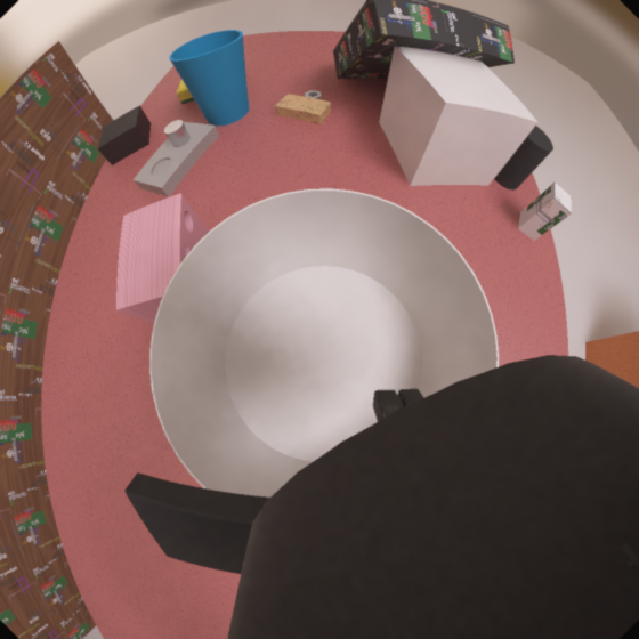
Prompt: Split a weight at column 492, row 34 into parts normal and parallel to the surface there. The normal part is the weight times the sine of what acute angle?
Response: About 43°.

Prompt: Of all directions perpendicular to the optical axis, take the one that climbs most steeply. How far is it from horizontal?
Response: About 11°.

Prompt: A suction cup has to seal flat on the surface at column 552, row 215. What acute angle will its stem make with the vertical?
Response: About 90°.

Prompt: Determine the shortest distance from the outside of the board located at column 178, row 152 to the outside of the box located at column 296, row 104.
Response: About 7.3 cm.

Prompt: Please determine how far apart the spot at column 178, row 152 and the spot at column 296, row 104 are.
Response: About 14.4 cm.

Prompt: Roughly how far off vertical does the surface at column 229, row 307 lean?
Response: About 19°.

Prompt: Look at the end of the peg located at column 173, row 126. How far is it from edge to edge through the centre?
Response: About 2.3 cm.

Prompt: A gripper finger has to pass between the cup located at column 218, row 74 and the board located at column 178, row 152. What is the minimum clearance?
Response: About 1.4 cm.

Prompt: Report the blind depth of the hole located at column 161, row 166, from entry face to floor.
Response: About 0.4 cm.

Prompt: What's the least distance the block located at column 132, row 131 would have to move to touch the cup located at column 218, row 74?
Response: About 8.1 cm.

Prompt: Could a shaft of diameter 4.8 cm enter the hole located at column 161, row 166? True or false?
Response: False.

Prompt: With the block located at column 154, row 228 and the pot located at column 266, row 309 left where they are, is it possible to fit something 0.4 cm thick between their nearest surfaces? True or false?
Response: True.

